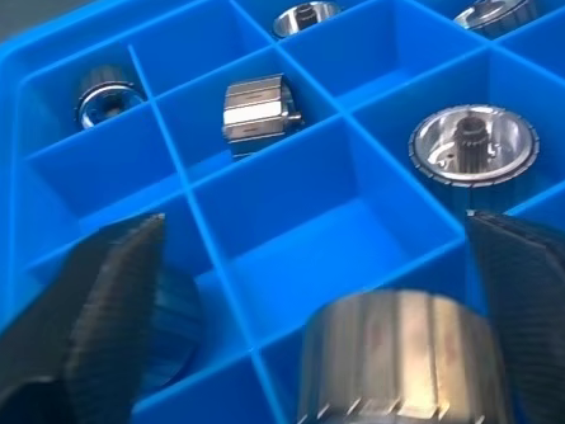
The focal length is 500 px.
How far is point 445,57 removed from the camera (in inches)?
6.95

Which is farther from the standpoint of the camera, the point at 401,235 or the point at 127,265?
the point at 401,235

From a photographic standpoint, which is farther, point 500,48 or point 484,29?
point 484,29

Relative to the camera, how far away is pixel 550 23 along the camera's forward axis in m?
0.159

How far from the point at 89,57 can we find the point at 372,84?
0.125m

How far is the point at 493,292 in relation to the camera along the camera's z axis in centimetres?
9.3

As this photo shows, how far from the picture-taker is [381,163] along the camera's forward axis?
13.7 cm

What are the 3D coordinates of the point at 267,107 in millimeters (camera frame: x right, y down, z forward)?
(-5, -35, 166)

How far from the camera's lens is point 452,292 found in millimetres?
117

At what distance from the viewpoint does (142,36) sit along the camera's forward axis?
0.217 meters

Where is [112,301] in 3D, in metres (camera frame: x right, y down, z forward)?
(-0.025, 0.013, 0.072)

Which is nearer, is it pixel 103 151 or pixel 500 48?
pixel 500 48

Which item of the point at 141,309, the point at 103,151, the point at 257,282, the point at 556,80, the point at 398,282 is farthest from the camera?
the point at 103,151

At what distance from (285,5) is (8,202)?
0.151 metres

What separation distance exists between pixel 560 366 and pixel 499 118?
0.295ft

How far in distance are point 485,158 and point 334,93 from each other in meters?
0.083

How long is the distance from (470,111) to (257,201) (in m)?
0.070

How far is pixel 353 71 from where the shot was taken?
203 mm

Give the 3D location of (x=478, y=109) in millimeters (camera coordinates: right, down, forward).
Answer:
(58, -31, 149)

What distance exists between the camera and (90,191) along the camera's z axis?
0.191 metres

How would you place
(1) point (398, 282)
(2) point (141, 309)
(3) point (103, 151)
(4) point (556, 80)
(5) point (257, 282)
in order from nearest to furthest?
1. (2) point (141, 309)
2. (1) point (398, 282)
3. (4) point (556, 80)
4. (5) point (257, 282)
5. (3) point (103, 151)

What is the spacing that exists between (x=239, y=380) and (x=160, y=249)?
0.033 m

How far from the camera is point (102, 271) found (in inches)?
2.91
